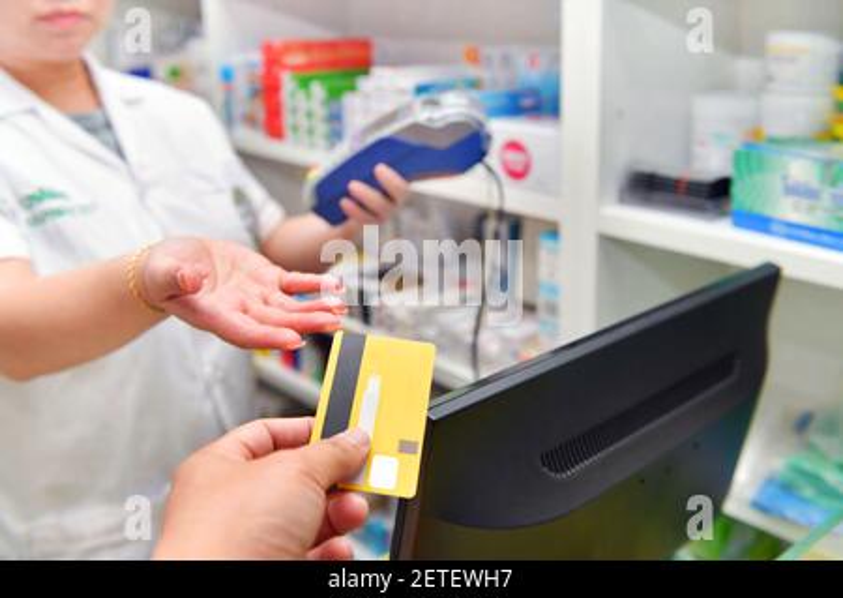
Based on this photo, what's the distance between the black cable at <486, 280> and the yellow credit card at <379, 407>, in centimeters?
The 3D distance between the black cable at <486, 280> and the yellow credit card at <379, 407> comes to 73.0 cm.
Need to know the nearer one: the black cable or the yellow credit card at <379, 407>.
In the comparison between the black cable and the yellow credit card at <379, 407>, the closer to the camera is the yellow credit card.
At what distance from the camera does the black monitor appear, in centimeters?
The range from the camera to the black monitor is 91.4 cm.
